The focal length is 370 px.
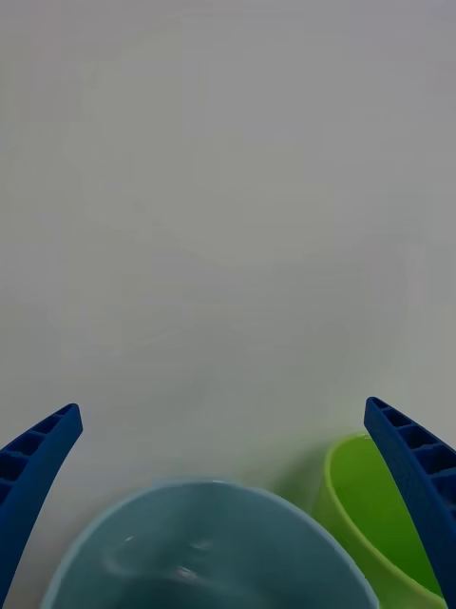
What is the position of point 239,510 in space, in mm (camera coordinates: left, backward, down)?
(-9, -252, 138)

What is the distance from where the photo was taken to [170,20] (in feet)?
0.61

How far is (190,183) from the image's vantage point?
21.3 cm

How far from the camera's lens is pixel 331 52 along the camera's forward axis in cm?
22.7

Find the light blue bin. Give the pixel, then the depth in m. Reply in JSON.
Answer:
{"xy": [189, 542], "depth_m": 0.254}

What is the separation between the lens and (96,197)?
7.64 inches

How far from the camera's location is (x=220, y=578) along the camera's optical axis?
0.26 metres

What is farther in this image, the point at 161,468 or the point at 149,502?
the point at 161,468

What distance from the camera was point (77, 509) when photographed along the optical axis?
255 millimetres

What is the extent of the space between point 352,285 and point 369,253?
28 mm

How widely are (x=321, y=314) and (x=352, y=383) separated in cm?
8.6

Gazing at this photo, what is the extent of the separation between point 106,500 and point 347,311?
0.751 ft

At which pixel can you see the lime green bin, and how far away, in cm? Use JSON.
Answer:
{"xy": [371, 514], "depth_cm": 35.4}

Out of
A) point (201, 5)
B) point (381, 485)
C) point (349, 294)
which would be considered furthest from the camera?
point (381, 485)

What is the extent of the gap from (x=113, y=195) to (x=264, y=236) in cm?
9.8

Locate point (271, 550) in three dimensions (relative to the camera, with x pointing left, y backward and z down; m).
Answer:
(-0.030, -0.248, 0.163)

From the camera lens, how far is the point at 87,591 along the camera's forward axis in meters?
0.21

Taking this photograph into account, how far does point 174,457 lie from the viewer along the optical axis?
27.4 centimetres

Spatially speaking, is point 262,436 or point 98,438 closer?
point 98,438
